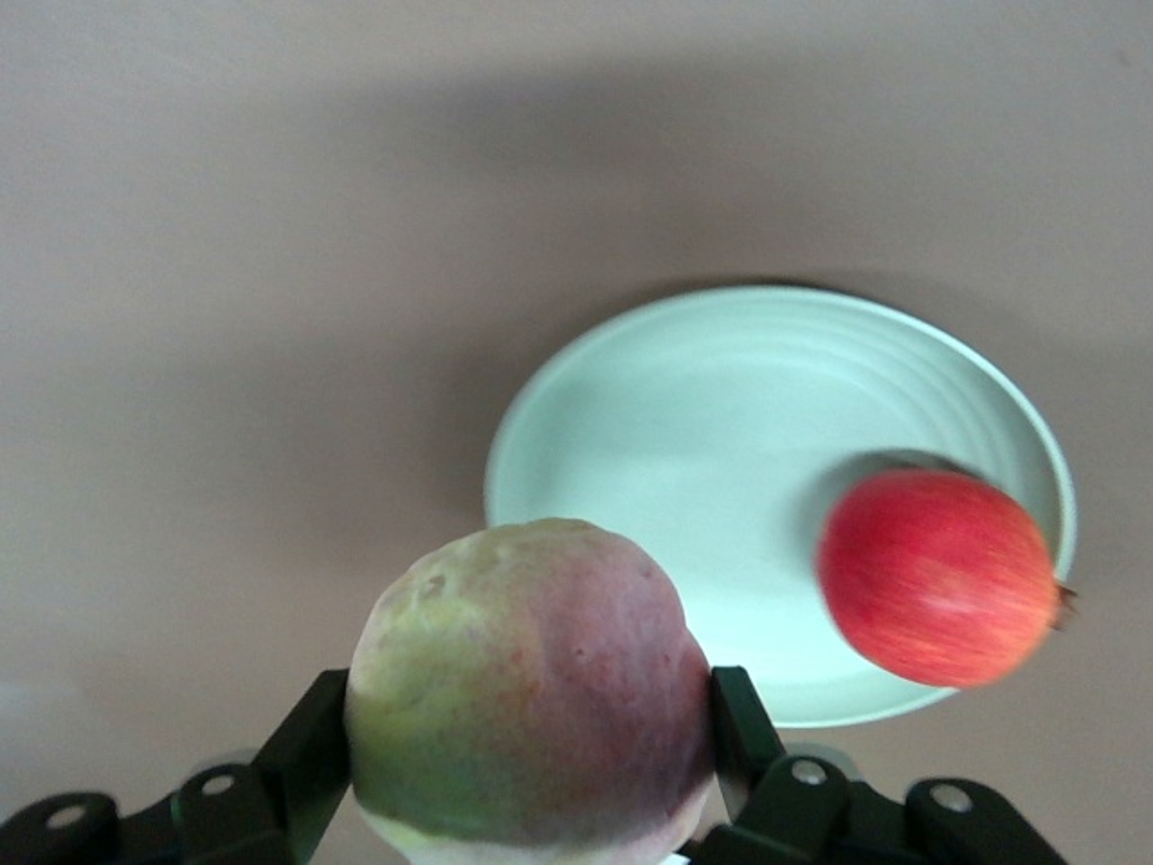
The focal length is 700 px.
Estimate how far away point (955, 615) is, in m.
0.222
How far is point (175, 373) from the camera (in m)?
0.339
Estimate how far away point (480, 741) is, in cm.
11.0
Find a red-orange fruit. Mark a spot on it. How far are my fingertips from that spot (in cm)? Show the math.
Where the fingertips would meet: at (534, 689), depth ≈ 16.4 cm
Red-orange fruit: at (937, 575), depth ≈ 22.3 cm
Forward = object depth - fingertip depth = 22.3 - 16.4 = 5.9 cm
Right of the fingertips ≈ 12.6 cm
Down from the fingertips ≈ -1.5 cm
Distance = √(forward² + right² + down²) = √(5.9² + 12.6² + (-1.5)²) = 14.0 cm
